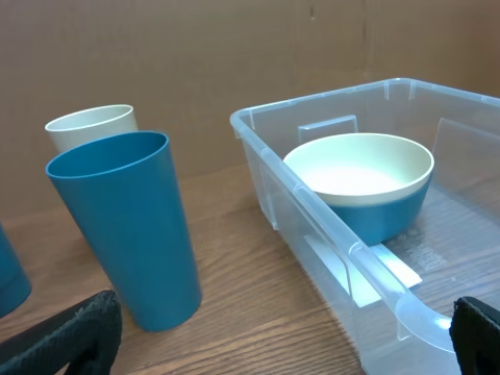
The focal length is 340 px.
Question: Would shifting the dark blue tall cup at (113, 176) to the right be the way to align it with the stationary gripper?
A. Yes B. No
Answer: A

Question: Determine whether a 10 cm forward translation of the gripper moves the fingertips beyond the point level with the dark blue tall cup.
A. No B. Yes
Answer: A

